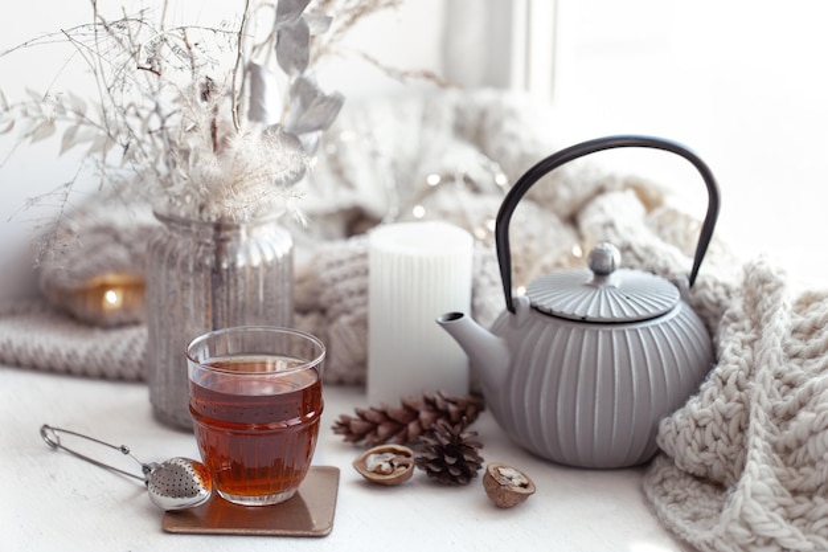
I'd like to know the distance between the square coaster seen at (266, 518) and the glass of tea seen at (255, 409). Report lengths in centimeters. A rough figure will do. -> 6 cm
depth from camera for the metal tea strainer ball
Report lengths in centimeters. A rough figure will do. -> 99 cm
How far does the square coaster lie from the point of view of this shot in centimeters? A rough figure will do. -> 97 cm
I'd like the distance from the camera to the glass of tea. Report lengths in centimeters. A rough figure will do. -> 96 cm
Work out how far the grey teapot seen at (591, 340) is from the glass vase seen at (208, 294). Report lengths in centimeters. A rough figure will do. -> 24 cm
